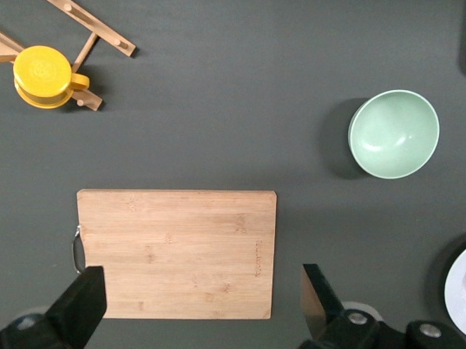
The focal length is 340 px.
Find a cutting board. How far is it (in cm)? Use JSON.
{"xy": [183, 255], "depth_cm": 58.0}
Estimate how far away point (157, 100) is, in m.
0.539
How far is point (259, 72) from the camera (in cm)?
53.3
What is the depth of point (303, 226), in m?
0.583
